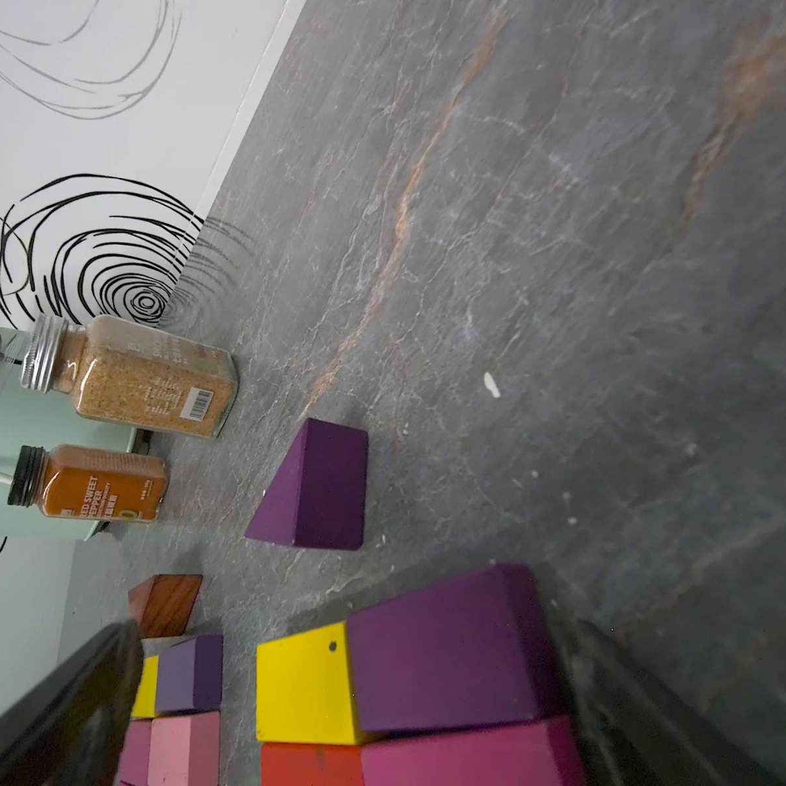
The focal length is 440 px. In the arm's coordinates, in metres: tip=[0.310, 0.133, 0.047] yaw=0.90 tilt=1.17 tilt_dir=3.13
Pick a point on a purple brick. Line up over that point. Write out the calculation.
Purple brick: at (445, 653)
Where the gripper would land: (443, 633)
Gap right in the picture ≈ 0.000 m
Gap up in the picture ≈ -0.004 m
Picture right, in the arm's axes = (cos(yaw), sin(yaw)) = (cos(0.90), sin(0.90)) = (0.622, 0.783)
Picture up, in the arm's axes = (-sin(yaw), cos(yaw)) = (-0.783, 0.622)
Move = gap right × picture right + gap up × picture up = 0.000 × (0.622, 0.783) + (-0.004) × (-0.783, 0.622) = (0.003, -0.002) m
Goal = tip + move = (0.310, 0.133) + (0.003, -0.002) = (0.313, 0.131) m
Distance to move = √(0.003² + (-0.002)²) = 0.004 m
Lined up before moving (within 0.02 m)? 0.004 < 0.02, so yes
